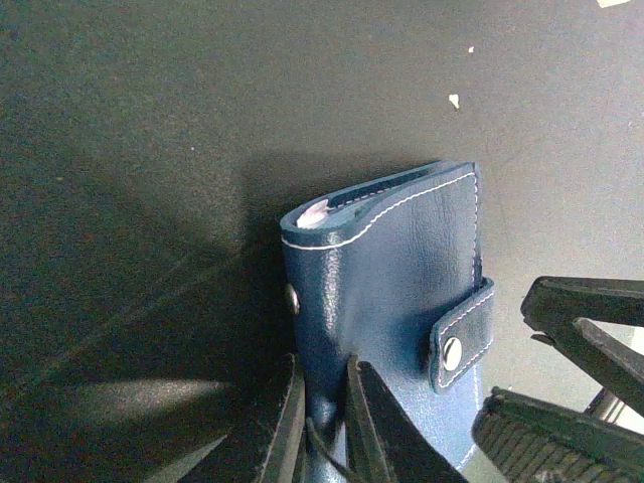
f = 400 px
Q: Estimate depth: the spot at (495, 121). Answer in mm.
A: 145mm or so.
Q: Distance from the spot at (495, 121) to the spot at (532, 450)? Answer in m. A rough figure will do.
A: Roughly 0.11m.
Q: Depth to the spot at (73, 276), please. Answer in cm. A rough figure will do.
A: Looks like 6cm.
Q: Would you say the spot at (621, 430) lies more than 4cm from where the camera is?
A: Yes.
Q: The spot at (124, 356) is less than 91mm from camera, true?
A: Yes.
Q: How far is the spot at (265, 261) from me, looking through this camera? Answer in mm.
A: The depth is 86mm.
